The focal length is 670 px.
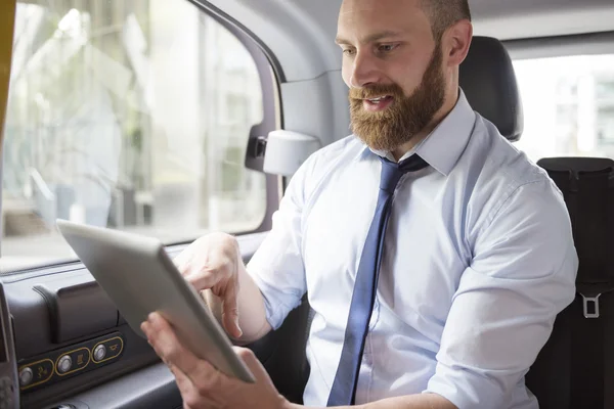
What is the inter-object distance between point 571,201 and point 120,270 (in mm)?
1093

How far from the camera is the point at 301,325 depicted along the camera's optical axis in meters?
2.00

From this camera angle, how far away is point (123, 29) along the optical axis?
2.66 m

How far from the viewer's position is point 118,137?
116 inches

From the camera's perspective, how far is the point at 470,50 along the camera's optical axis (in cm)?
170

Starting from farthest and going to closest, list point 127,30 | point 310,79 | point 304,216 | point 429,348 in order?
point 127,30 > point 310,79 > point 304,216 > point 429,348

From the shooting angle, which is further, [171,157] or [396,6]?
[171,157]

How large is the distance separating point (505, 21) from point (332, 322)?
113cm

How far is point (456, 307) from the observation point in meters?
1.32

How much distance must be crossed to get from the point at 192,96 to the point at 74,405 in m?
3.65

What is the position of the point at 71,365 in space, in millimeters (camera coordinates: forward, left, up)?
(1485, 520, -355)

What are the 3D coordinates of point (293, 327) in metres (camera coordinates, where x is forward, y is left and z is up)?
(2.01, 0.04, -0.37)

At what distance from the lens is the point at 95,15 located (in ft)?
7.18

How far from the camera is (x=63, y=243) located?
61.8 inches

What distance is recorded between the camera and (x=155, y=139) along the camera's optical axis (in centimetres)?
482

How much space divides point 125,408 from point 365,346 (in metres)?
0.55

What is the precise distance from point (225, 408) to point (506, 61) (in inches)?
44.3

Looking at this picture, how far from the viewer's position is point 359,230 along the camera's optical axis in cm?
157

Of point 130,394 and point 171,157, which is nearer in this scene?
point 130,394

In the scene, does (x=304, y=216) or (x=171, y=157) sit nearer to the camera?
(x=304, y=216)

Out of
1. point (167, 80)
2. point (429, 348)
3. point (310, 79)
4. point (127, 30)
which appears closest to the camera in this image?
point (429, 348)

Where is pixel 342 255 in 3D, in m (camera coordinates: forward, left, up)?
(1.57, -0.08, -0.12)

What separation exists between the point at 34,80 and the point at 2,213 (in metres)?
0.79
